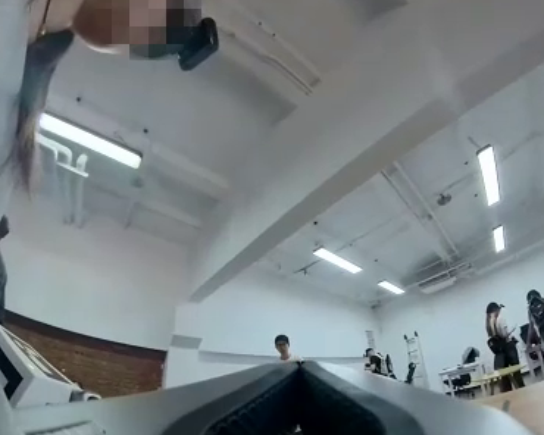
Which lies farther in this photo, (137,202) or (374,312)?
(374,312)

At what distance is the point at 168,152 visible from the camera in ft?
7.665

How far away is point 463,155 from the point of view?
7.613ft

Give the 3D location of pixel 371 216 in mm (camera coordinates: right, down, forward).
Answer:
(1508, -43, 3199)

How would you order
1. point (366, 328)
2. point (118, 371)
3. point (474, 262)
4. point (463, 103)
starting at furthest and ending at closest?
point (366, 328)
point (474, 262)
point (118, 371)
point (463, 103)

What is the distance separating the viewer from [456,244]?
12.176 feet

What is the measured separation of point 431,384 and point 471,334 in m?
1.322

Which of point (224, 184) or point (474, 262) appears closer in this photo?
point (224, 184)

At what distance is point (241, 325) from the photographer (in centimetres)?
295.9

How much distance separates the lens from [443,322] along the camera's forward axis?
3431 millimetres

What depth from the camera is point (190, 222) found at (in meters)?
2.911

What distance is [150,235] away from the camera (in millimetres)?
2921

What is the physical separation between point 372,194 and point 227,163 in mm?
1920

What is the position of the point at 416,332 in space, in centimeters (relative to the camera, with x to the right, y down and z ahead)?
(312.9, 244.8, 375.8)

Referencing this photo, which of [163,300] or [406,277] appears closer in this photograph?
[163,300]

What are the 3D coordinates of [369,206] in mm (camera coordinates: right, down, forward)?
(1408, -192, 3051)

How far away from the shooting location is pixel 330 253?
2.963 meters

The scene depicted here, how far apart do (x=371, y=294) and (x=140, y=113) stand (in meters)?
5.347

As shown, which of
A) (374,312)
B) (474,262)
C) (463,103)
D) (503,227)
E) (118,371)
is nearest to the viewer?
(463,103)

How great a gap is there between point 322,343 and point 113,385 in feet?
10.678

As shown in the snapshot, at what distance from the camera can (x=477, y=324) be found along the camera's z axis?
2.859m

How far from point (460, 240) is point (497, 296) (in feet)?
4.520

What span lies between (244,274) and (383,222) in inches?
93.07
